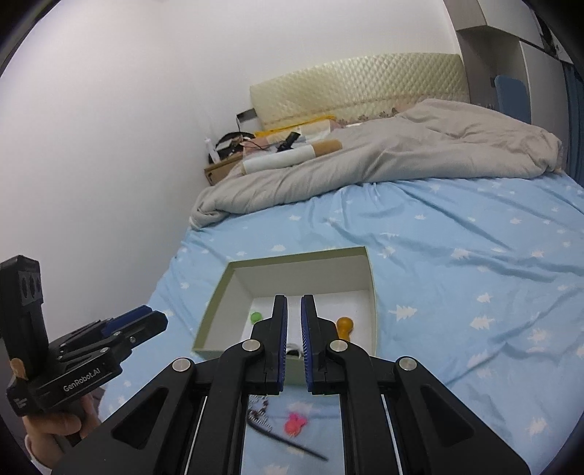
more remote of the point at [365, 157] and the point at [159, 349] = point at [365, 157]
real distance the point at [159, 349] to the point at [311, 99] (inches) = 66.5
the point at [421, 81] depth value (inches) = 42.9
sensor-to-point at [194, 118] distance (inches) = 57.5
foreground pick, the point at [438, 210] vs the point at [311, 99] = point at [438, 210]
